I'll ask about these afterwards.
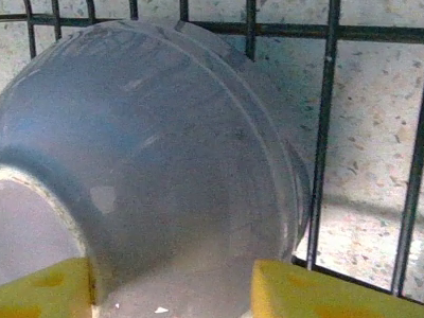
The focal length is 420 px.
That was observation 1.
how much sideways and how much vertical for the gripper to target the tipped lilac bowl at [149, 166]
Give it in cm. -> Aligning the claw with the tipped lilac bowl at [149, 166] in the gripper's own frame takes 0.6cm to the left and 2.1cm up.
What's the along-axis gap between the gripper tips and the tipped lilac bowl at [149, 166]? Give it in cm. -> Along the gripper's pointing direction, the tipped lilac bowl at [149, 166] lies ahead of the fingertips by 1.4cm.
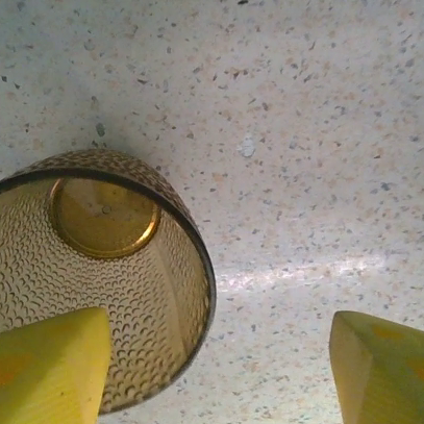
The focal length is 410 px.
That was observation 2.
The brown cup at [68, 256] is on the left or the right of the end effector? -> Horizontally, the brown cup at [68, 256] is offset from the gripper to the left.
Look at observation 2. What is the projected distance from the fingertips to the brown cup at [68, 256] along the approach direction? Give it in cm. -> Only counting the approach direction, the brown cup at [68, 256] is forward of the fingertip plane by 7.0cm.
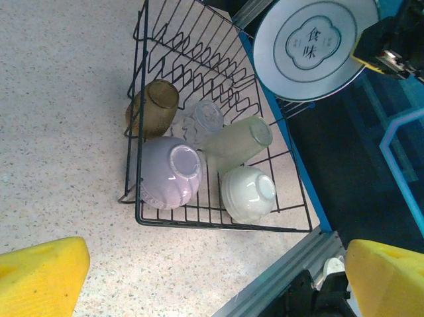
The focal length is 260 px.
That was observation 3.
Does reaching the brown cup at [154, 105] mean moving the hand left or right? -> Aligning the TCP with the brown cup at [154, 105] requires a shift to the left.
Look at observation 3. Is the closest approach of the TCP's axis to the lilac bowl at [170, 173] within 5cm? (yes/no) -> No.
